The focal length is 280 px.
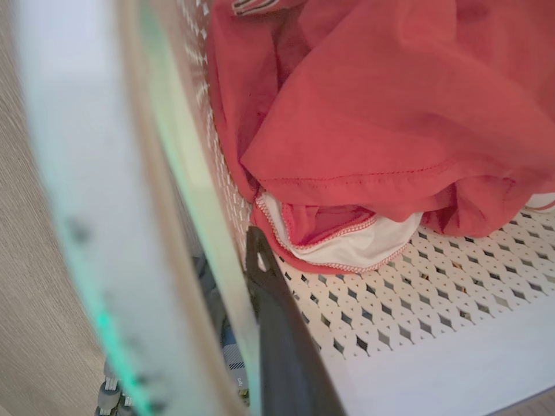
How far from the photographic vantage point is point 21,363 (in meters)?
0.431

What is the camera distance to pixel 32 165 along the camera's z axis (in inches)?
12.42

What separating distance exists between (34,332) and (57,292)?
9.4cm

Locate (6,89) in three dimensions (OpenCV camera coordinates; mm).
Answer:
(-308, -135, 276)

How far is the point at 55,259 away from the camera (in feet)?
1.225

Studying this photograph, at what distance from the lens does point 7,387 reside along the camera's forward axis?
1.458 ft

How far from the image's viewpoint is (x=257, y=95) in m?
0.141

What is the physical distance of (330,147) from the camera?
0.137m

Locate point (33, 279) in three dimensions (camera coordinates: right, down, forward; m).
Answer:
(-0.359, 0.107, 0.376)

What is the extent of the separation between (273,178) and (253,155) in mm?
16

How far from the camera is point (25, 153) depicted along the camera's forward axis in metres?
0.308

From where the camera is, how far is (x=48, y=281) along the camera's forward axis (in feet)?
1.257

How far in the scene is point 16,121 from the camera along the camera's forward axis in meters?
0.292

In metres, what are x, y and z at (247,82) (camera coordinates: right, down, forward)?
(-0.015, -0.061, 0.135)

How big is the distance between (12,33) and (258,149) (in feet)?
1.123

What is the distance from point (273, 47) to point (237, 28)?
21 mm

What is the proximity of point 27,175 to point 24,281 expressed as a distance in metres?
0.168

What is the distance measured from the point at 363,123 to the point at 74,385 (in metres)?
0.651
